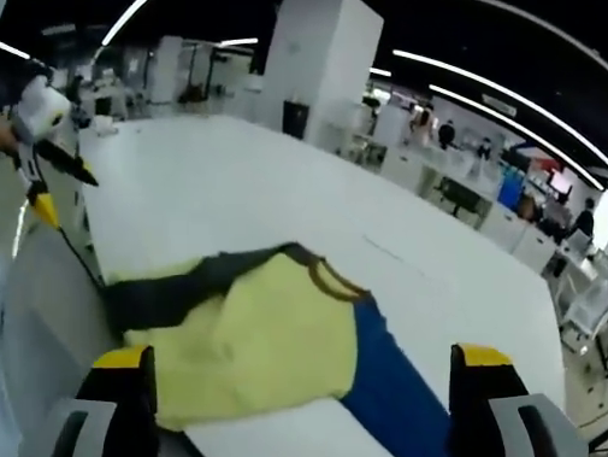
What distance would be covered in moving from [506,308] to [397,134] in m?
2.221

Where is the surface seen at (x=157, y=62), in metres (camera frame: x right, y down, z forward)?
(-3.987, -4.606, 5.031)

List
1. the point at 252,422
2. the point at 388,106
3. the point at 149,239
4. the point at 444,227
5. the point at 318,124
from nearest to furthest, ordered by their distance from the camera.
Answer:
the point at 252,422 → the point at 149,239 → the point at 444,227 → the point at 388,106 → the point at 318,124

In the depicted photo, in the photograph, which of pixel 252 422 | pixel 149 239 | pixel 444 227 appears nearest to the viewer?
pixel 252 422

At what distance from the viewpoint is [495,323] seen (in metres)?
0.458

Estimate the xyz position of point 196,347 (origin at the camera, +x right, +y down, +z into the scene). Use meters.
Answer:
(-0.141, 0.156, 0.288)

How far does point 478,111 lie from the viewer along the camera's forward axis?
614.2 centimetres

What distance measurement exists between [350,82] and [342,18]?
91.6 centimetres

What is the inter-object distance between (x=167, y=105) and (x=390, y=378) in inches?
312.59

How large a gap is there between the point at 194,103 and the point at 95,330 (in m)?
7.983

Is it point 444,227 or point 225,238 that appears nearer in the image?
point 225,238

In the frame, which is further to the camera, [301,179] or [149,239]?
[301,179]

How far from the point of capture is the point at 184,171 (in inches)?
29.81

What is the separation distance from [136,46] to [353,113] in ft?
20.587

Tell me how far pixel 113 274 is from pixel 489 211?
253.5 centimetres

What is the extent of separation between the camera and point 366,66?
9.854 feet

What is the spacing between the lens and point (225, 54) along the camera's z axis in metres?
6.279

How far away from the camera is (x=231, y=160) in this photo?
931mm

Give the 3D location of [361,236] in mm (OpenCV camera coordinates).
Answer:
(150, 21, 654)

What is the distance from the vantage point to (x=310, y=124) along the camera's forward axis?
9.463 ft

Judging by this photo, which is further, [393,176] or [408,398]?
[393,176]

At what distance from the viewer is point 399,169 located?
2.387m

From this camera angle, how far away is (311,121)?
2.865 metres
